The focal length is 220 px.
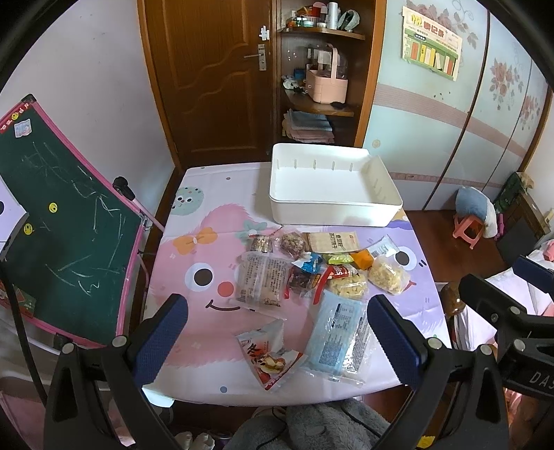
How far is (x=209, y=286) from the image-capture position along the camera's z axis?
42.1cm

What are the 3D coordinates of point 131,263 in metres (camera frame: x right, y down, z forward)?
(-0.484, 0.122, 0.590)

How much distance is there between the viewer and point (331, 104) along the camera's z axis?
0.96 m

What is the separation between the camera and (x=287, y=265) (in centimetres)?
41.2

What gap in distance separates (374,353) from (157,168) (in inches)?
63.62

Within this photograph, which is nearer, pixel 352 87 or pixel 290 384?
pixel 290 384

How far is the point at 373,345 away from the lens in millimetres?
333

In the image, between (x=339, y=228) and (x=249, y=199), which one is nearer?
(x=339, y=228)

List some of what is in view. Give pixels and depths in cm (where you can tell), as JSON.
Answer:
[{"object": "white empty bin", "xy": [381, 208], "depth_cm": 44.2}, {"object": "green chalkboard", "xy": [60, 222]}, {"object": "red-and-white packet", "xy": [273, 358], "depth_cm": 29.1}, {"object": "blue packet", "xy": [337, 338], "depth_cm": 31.8}, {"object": "beige cracker pack", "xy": [332, 241], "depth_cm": 47.0}, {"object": "clear printed packet", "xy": [261, 282]}]

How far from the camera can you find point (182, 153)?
1.60 metres

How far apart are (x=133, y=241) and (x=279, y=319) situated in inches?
22.61

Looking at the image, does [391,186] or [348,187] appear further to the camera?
[348,187]

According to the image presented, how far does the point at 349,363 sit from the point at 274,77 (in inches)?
58.79

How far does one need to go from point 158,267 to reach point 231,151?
1.35 m

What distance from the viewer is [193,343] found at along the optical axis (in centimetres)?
34.3

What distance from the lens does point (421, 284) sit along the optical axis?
40.7cm

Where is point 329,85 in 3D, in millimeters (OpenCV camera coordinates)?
(261, -695, 879)

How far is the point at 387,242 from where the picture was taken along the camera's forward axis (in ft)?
1.53
